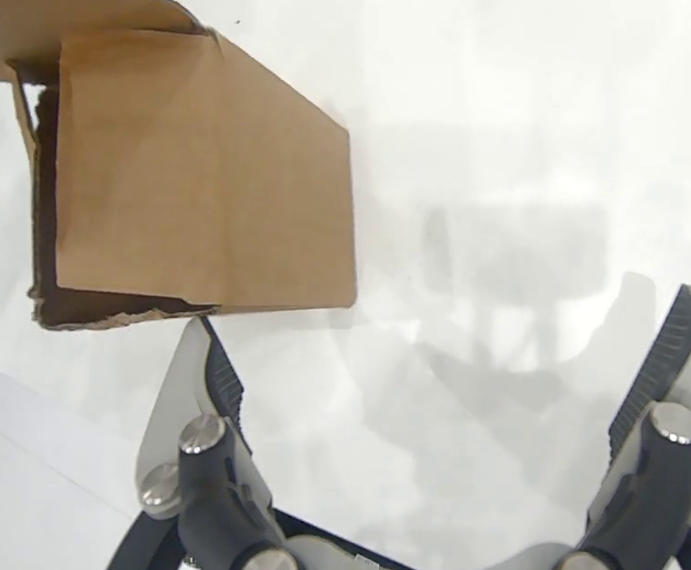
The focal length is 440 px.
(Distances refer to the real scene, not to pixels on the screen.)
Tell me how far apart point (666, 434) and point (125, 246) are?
0.466 ft

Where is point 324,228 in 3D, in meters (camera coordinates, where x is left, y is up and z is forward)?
(0.006, 0.022, 0.172)

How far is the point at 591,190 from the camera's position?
14.7cm

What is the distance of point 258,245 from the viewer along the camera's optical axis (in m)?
0.142

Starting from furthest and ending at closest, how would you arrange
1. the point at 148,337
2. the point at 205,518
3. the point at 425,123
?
the point at 148,337, the point at 425,123, the point at 205,518

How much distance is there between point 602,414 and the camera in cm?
14.3

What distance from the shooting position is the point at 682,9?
13.3 centimetres

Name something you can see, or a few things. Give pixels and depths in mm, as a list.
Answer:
- carton (191,175): 130 mm

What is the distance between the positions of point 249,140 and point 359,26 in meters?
0.097

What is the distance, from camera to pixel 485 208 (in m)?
0.166

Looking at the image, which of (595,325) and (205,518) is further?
(595,325)

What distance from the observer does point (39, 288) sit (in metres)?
0.159

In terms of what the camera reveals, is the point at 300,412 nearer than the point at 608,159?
No

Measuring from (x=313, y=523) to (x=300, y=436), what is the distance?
0.041m

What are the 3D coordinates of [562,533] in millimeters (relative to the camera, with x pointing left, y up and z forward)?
(-83, -94, 150)

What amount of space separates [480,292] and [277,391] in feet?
0.352

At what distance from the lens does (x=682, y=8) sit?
0.436 feet

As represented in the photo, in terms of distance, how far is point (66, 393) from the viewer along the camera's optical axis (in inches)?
11.26
